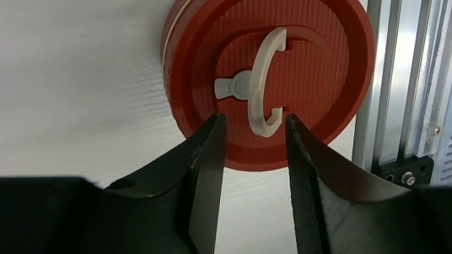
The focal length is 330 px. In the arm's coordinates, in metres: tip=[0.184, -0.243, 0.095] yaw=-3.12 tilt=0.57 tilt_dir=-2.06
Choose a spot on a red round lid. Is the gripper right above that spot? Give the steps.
Red round lid: at (269, 63)
Spot straight below the gripper: (251, 119)
Error right in the picture ≈ 0.011 m
Error up in the picture ≈ 0.024 m
Picture right, in the arm's axes = (cos(yaw), sin(yaw)) = (cos(-3.12), sin(-3.12)) = (-1.000, -0.022)
Picture up, in the arm's axes = (-sin(yaw), cos(yaw)) = (0.022, -1.000)
Move = error right × picture right + error up × picture up = 0.011 × (-1.000, -0.022) + 0.024 × (0.022, -1.000) = (-0.010, -0.024) m
Goal = tip + move = (0.184, -0.243) + (-0.010, -0.024) = (0.174, -0.267) m
Length of the move = √((-0.010)² + (-0.024)²) = 0.026 m
Lined up (within 0.02 m)? 0.026 ≥ 0.02, so no
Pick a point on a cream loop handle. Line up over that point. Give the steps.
Cream loop handle: at (260, 81)
Spot straight below the gripper: (251, 119)
Error right in the picture ≈ 0.005 m
Error up in the picture ≈ 0.017 m
Picture right, in the arm's axes = (cos(yaw), sin(yaw)) = (cos(-3.12), sin(-3.12)) = (-1.000, -0.022)
Picture up, in the arm's axes = (-sin(yaw), cos(yaw)) = (0.022, -1.000)
Move = error right × picture right + error up × picture up = 0.005 × (-1.000, -0.022) + 0.017 × (0.022, -1.000) = (-0.005, -0.017) m
Goal = tip + move = (0.184, -0.243) + (-0.005, -0.017) = (0.179, -0.260) m
Length of the move = √((-0.005)² + (-0.017)²) = 0.018 m
Lined up already (within 0.02 m)? 0.018 < 0.02, so yes
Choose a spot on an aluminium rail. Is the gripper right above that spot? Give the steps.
Aluminium rail: at (406, 46)
Spot straight below the gripper: (251, 119)
Error right in the picture ≈ 0.161 m
Error up in the picture ≈ -0.004 m
Picture right, in the arm's axes = (cos(yaw), sin(yaw)) = (cos(-3.12), sin(-3.12)) = (-1.000, -0.022)
Picture up, in the arm's axes = (-sin(yaw), cos(yaw)) = (0.022, -1.000)
Move = error right × picture right + error up × picture up = 0.161 × (-1.000, -0.022) + (-0.004) × (0.022, -1.000) = (-0.161, 0.000) m
Goal = tip + move = (0.184, -0.243) + (-0.161, 0.000) = (0.023, -0.243) m
Length of the move = √((-0.161)² + 0.000²) = 0.161 m
Lined up (within 0.02 m)? 0.161 ≥ 0.02, so no
